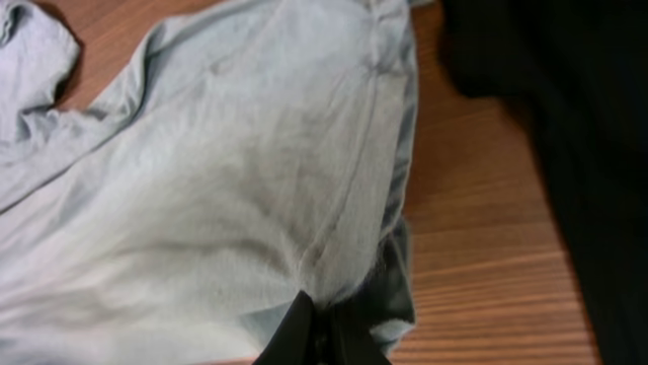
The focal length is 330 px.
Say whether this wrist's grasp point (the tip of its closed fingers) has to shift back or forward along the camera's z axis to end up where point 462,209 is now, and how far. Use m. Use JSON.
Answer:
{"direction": "forward", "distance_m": 0.112}

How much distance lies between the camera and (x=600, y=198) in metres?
0.180

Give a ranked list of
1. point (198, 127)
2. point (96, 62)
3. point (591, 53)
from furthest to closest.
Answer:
point (96, 62)
point (198, 127)
point (591, 53)

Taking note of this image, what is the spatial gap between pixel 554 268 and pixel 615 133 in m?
0.082

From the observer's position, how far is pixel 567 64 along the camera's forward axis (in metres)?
0.177

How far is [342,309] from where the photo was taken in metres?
0.074

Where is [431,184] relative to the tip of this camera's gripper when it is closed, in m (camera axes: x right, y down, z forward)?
(0.072, -0.033, 0.117)

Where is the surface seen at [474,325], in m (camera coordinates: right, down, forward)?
(0.100, 0.095, 0.213)

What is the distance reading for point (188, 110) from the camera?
0.259 metres

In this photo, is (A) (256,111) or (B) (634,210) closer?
(B) (634,210)

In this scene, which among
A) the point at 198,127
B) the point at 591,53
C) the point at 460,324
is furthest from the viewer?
the point at 198,127

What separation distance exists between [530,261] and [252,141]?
197 mm

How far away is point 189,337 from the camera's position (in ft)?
0.838

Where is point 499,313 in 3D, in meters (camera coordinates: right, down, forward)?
(0.114, 0.084, 0.207)

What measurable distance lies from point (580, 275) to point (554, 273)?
0.013 m

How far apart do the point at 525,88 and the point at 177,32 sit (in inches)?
9.78

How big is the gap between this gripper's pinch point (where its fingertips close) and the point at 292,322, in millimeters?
27

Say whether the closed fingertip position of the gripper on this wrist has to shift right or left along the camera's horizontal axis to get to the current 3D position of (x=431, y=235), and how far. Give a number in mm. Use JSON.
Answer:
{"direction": "right", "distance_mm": 73}

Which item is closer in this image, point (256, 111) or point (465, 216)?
point (465, 216)

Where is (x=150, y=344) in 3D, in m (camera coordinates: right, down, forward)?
(-0.142, 0.135, 0.270)

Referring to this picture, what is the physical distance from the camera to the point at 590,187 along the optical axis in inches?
7.11

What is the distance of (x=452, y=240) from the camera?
0.211 meters

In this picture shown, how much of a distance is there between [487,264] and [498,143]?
0.248 feet

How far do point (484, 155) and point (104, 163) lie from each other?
312 mm

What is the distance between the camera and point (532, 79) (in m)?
0.182

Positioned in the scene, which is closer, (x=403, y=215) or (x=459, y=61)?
(x=459, y=61)

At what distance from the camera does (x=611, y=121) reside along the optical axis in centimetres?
17.4
